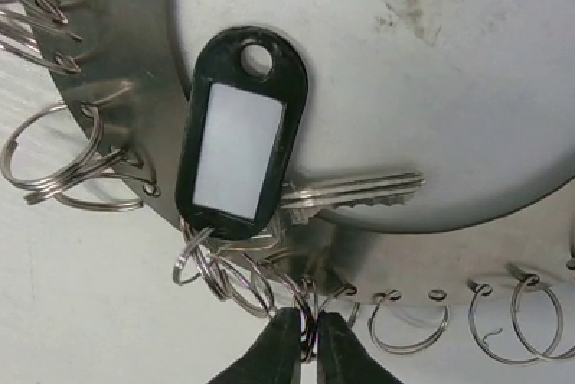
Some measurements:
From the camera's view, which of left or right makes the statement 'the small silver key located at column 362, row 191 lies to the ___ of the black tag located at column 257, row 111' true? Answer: right
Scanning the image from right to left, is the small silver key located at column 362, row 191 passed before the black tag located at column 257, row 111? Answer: yes
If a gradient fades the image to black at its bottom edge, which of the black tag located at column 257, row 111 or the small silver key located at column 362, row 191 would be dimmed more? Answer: the small silver key
